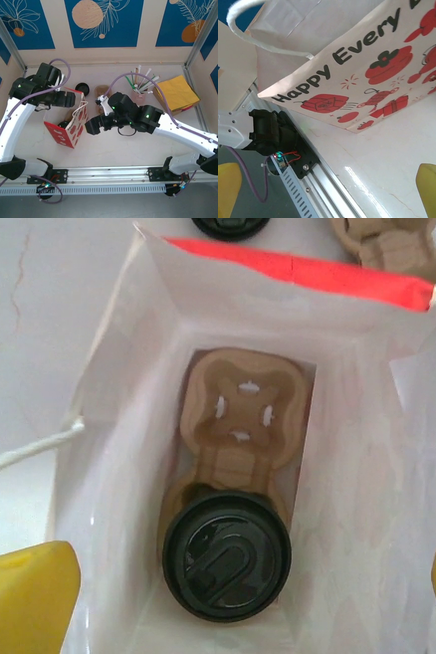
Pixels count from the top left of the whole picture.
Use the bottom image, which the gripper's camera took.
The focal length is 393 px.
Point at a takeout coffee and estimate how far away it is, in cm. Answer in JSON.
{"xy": [227, 554], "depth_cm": 25.5}
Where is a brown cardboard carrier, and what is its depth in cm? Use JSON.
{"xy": [247, 400], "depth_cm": 38.7}
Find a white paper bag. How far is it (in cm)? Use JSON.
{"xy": [128, 424], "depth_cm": 20.3}
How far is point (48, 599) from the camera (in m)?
0.082
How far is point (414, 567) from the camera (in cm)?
15.1
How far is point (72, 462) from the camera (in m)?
0.135
